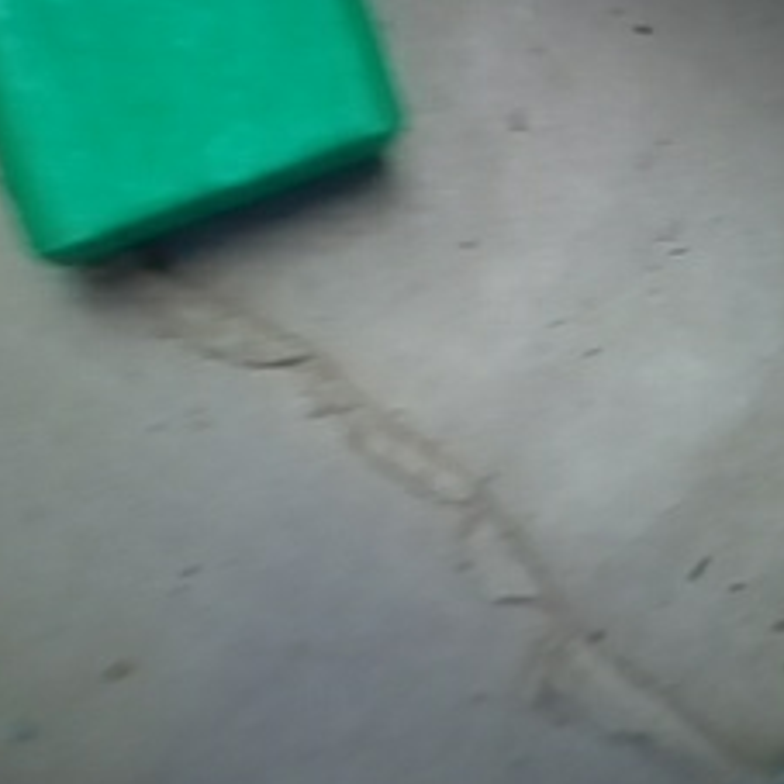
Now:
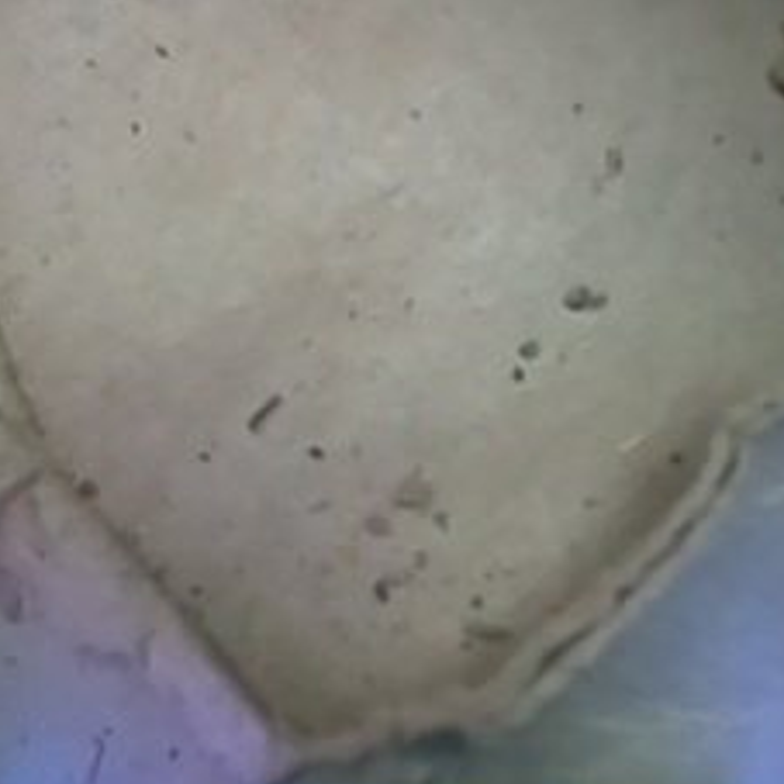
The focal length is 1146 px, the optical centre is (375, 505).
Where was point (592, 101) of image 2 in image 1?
out of view
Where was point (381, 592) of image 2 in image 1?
out of view
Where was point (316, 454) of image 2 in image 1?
[736, 588]
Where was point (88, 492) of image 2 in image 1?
[597, 638]
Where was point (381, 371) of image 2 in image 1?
[769, 527]
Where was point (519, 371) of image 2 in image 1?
out of view
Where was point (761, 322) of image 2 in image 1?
out of view
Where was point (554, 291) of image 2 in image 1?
out of view
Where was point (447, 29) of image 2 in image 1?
[772, 297]
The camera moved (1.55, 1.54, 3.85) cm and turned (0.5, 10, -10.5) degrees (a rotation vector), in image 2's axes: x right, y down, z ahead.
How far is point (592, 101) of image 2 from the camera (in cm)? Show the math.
Same point in image 1: out of view, so can't triangulate
Depth by eye: about 6.7 cm
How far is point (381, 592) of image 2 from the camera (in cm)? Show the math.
Same point in image 1: out of view, so can't triangulate
Depth by eye: about 6.7 cm
